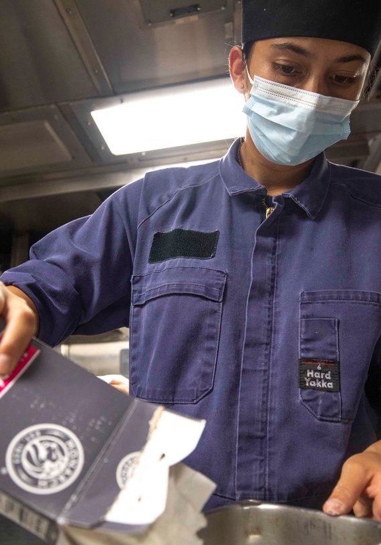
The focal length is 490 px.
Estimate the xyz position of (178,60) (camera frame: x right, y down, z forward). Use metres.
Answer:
(-0.05, -0.80, 2.02)

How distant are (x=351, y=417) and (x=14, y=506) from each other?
66 centimetres

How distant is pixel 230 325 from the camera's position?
95 cm

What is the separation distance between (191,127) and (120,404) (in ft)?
6.38

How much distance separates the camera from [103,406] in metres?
0.49

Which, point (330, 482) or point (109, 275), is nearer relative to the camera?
point (330, 482)

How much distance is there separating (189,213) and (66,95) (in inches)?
50.8

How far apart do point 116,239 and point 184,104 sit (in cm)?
125

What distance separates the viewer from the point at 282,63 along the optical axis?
3.51ft

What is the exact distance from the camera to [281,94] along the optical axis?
1071 millimetres

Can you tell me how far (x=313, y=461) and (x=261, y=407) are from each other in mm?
127

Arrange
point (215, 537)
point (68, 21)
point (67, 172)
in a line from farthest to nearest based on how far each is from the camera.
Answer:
1. point (67, 172)
2. point (68, 21)
3. point (215, 537)

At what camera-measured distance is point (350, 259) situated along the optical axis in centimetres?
100

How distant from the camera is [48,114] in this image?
219cm

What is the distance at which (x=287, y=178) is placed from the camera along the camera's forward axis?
1.16 metres

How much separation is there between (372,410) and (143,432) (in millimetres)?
698

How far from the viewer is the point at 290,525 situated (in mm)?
597

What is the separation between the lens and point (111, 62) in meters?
1.99

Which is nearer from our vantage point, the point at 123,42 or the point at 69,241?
the point at 69,241

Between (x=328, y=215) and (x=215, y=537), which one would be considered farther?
(x=328, y=215)

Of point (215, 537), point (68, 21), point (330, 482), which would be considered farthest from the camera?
point (68, 21)

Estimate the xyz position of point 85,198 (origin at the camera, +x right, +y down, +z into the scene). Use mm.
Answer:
(-578, -395, 2735)

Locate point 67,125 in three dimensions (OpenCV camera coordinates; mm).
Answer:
(-560, -651, 2288)
